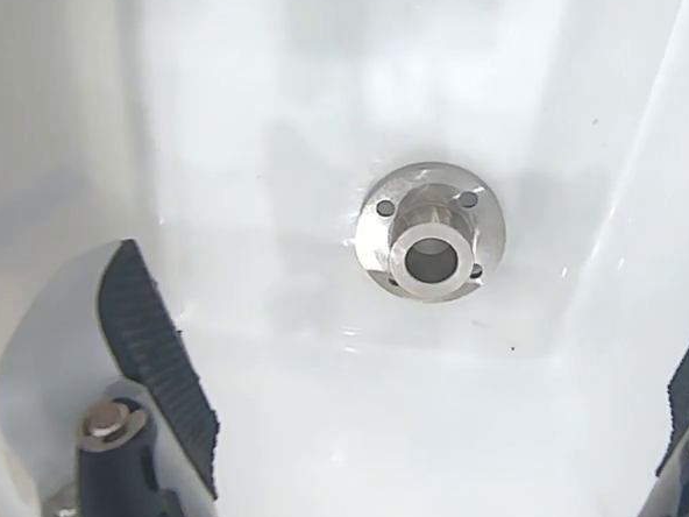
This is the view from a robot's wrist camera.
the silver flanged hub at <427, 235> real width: 55 millimeters.
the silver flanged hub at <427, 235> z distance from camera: 189 millimeters.
